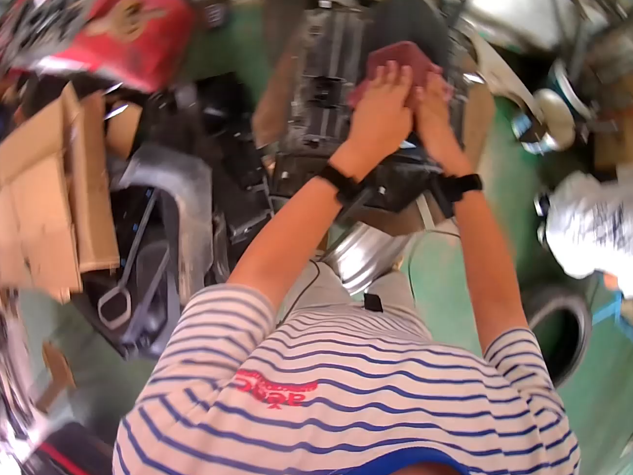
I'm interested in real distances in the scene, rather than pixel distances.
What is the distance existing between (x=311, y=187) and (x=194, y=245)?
85.1 cm

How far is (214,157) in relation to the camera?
1.175 metres

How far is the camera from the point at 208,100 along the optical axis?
3.744 ft

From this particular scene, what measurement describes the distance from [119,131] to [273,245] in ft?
4.490

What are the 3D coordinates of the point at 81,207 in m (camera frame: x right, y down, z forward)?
(-0.909, -0.123, 0.899)

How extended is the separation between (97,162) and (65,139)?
0.204 m

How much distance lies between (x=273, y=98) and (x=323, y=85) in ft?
0.608

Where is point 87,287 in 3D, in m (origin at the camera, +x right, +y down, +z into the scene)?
(-1.101, 0.242, 1.124)

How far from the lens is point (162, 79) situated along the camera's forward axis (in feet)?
4.083

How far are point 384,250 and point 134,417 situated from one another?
0.909 meters

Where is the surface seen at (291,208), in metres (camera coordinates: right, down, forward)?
(-0.030, -0.036, 0.368)

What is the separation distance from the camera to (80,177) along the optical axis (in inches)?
34.68

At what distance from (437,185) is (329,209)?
0.184m

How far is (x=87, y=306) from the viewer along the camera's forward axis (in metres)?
1.150

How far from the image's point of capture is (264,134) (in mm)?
671

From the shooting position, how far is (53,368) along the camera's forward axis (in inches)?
50.39

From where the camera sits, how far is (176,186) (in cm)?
106.9

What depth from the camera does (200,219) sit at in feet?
3.570
